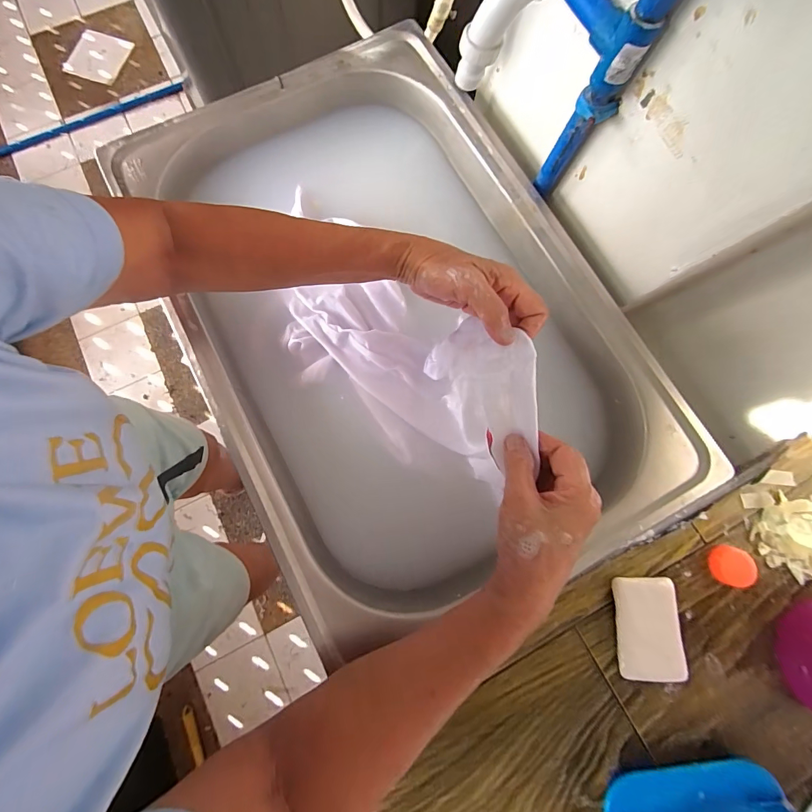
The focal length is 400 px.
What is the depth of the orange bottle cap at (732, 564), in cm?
34.7
